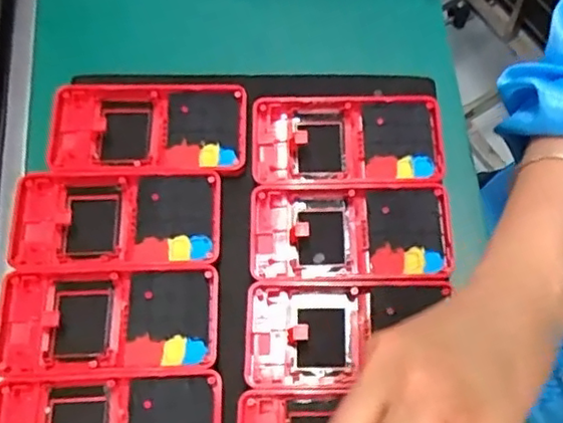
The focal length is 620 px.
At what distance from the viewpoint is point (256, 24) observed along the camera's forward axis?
54.9cm

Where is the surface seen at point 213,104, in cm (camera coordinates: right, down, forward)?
(-4.4, -7.0, 41.9)

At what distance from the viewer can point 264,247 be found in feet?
1.26

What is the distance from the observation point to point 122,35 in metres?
0.60

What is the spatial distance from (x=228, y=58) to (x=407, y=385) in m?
0.44

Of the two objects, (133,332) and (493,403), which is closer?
(493,403)

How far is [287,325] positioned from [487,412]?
0.467ft

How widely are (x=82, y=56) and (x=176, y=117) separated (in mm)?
248

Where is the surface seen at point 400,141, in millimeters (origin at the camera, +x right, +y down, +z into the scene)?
(79, -46, 400)

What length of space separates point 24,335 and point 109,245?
0.232 ft

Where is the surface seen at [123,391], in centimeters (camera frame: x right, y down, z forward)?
(-8.7, 10.1, 35.5)

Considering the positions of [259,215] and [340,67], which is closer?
[259,215]

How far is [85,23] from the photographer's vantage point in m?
0.59

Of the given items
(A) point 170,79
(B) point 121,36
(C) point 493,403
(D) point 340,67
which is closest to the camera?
(C) point 493,403

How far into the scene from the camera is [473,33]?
1461 millimetres

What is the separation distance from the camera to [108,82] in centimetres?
43.6

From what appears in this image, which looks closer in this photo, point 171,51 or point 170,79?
point 170,79

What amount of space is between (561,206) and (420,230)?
0.09m

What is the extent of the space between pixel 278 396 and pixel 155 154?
6.90 inches

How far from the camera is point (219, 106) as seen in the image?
1.377 ft

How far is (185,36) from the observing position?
608 mm

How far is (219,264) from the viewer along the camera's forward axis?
0.38 metres

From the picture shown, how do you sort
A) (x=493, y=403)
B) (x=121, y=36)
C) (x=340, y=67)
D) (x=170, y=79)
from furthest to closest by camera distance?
(x=121, y=36), (x=340, y=67), (x=170, y=79), (x=493, y=403)
